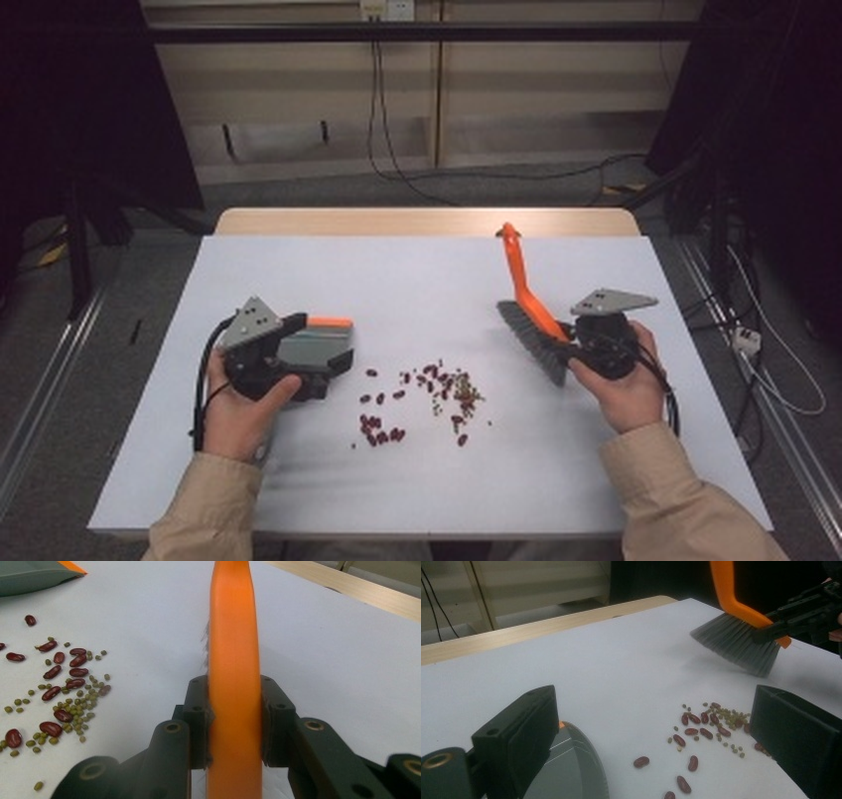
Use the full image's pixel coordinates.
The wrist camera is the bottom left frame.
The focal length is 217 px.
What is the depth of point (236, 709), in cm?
8.4
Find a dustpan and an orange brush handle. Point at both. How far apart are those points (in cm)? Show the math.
Dustpan: at (35, 573), depth ~ 24.4 cm
Orange brush handle: at (233, 650), depth ~ 8.9 cm
Gap across the image ~ 23.5 cm
Depth gap = 24.4 - 8.9 = 15.5 cm
Total distance = sqrt(gap across the image**2 + depth gap**2) = sqrt(23.5**2 + 15.5**2) = 28.2 cm
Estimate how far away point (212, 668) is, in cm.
8.9
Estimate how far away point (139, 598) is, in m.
0.259
